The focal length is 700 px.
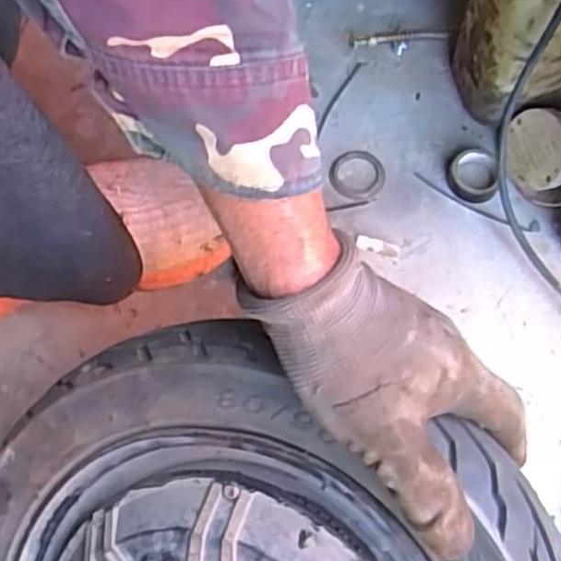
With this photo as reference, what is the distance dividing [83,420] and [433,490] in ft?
0.630

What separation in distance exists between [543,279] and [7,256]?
419 mm

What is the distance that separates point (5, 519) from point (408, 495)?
24.0cm

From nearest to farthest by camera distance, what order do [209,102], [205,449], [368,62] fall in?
[209,102], [205,449], [368,62]

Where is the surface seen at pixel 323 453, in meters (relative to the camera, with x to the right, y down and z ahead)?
(0.021, 0.083, 0.335)

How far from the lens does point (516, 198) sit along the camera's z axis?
60.7cm

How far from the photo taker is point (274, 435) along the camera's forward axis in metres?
0.343

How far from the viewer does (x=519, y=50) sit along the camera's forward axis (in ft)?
1.751

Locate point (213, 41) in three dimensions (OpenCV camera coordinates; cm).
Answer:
(-2.5, -8.9, 25.8)

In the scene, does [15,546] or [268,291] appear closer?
[268,291]

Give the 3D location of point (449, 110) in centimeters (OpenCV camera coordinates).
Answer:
(15.7, -15.8, 64.0)

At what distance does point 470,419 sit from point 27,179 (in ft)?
0.837

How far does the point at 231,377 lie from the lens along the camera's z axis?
0.345 metres

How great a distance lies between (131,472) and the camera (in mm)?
399

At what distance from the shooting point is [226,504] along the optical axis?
1.143ft

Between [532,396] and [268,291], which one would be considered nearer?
[268,291]

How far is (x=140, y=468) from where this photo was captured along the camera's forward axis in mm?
397

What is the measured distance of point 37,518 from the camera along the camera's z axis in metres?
0.400

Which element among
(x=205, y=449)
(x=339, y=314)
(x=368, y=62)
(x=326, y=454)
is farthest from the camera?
(x=368, y=62)

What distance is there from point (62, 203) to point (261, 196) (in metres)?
0.158

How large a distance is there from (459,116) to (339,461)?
40.8cm

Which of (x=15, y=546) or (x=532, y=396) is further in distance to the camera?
(x=532, y=396)

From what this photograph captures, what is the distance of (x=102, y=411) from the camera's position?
37.5 cm
